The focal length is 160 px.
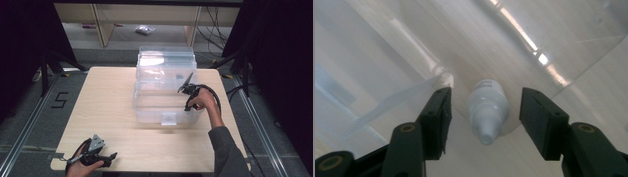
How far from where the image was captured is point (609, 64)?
14.8cm

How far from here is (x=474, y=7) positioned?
144mm

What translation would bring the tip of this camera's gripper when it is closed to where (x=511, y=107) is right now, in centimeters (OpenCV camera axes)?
(3.2, 1.3, 5.1)

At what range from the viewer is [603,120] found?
16.0 cm

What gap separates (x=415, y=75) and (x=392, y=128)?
0.07 m

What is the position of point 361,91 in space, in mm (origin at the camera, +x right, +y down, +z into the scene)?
(-117, 4, 170)

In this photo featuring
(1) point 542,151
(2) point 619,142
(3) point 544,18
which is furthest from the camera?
(2) point 619,142

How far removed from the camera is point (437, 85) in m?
0.16

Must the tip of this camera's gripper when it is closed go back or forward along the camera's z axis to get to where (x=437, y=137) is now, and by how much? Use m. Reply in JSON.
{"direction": "back", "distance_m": 0.039}

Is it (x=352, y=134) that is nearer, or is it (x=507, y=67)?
(x=507, y=67)

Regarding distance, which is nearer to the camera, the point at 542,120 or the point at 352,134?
the point at 542,120

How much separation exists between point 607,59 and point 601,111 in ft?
0.17

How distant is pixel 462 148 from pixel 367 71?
12.9cm

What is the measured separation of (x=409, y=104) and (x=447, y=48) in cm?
7.2

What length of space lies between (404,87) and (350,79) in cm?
5.8

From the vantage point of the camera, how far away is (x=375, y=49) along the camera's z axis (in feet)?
0.52

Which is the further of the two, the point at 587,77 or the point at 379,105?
the point at 379,105

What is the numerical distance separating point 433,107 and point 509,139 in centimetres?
11.8

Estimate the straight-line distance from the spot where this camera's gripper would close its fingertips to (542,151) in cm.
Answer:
5.0

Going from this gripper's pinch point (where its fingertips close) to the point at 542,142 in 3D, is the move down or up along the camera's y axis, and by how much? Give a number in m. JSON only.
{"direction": "down", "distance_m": 0.020}

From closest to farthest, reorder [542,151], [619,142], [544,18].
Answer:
1. [542,151]
2. [544,18]
3. [619,142]

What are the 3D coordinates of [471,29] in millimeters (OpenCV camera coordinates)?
(1, -55, 148)

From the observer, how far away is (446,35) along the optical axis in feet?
0.49

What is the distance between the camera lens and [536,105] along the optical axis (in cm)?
8.4

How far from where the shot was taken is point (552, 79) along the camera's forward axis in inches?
6.06

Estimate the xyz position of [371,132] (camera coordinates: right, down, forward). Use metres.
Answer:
(-0.113, 0.051, 0.181)

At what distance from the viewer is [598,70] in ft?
0.49
